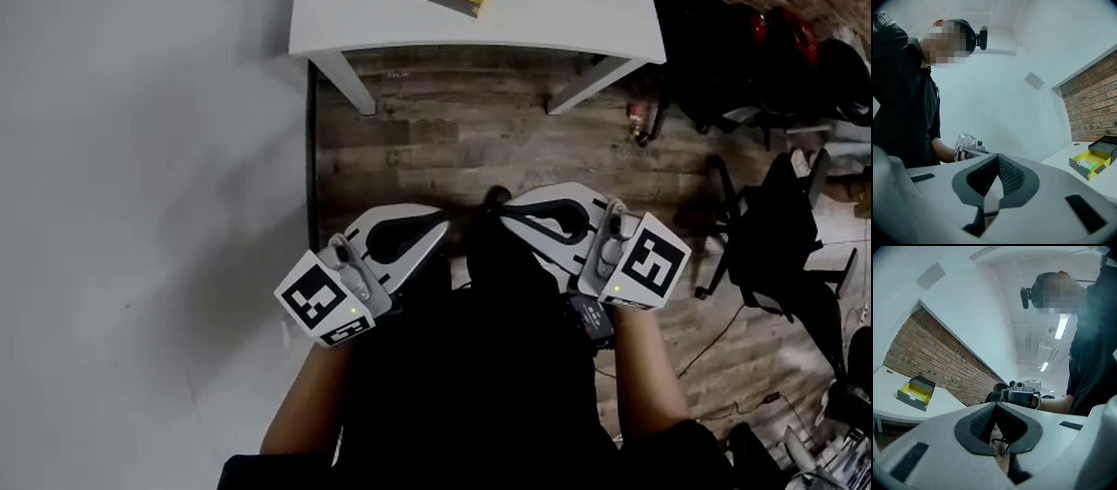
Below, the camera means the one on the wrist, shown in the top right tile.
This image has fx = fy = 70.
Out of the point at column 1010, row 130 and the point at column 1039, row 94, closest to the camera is the point at column 1010, row 130.
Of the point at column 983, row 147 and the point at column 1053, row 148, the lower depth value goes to the point at column 983, row 147.
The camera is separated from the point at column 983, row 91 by 694mm.
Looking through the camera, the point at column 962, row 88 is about 670mm away.
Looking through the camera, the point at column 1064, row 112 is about 615mm away.
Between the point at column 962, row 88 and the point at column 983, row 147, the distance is 665mm.
